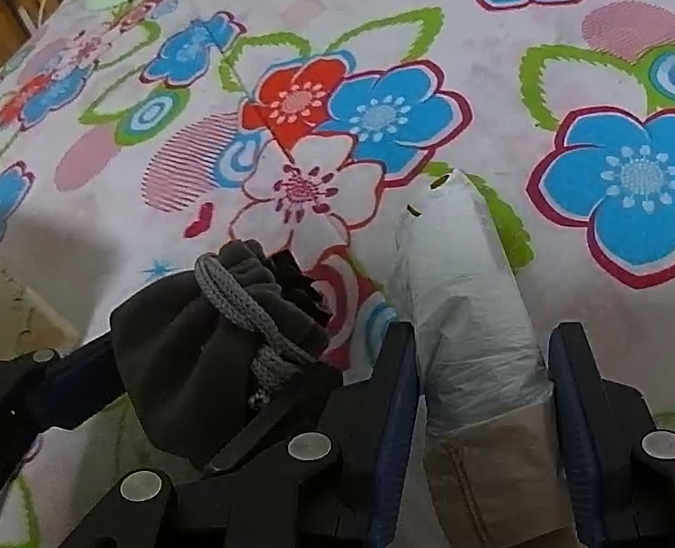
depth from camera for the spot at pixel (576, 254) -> 16.5 centimetres.
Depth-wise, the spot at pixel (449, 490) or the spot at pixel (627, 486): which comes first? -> Pretty sure it's the spot at pixel (627, 486).
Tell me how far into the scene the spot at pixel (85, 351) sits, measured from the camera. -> Around 14.8 centimetres.
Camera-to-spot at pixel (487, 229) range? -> Approximately 12.3 centimetres.
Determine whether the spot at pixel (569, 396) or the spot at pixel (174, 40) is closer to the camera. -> The spot at pixel (569, 396) sits closer.
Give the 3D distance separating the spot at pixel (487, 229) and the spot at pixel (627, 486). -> Roughly 6.9 centimetres.
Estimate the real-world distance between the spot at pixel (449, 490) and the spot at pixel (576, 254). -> My estimate is 9.7 centimetres.
